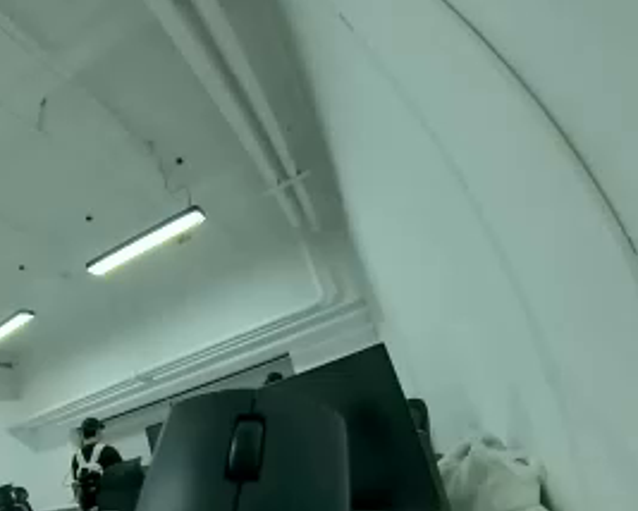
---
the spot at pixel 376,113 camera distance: 116 centimeters
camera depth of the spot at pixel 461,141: 67 centimeters
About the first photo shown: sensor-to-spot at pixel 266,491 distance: 9 centimeters
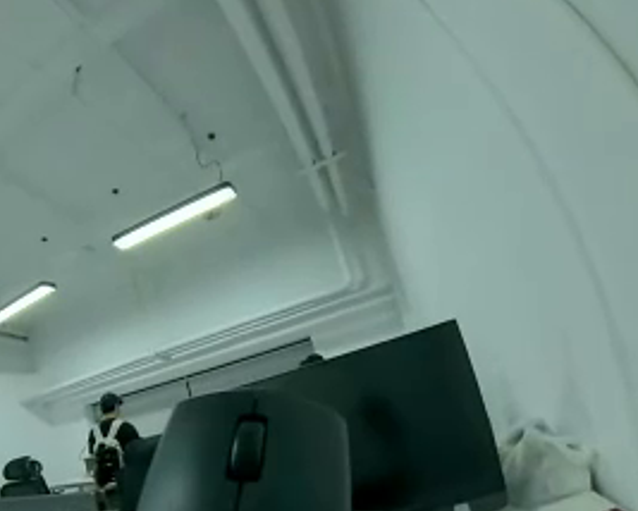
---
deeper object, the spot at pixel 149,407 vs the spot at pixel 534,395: The spot at pixel 149,407
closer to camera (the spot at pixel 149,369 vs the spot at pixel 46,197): The spot at pixel 46,197
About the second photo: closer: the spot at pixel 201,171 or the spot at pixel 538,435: The spot at pixel 538,435
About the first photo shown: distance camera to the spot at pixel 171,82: 230 centimeters
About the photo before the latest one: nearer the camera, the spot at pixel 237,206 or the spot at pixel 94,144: The spot at pixel 94,144
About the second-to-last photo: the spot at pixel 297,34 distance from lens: 175 centimeters
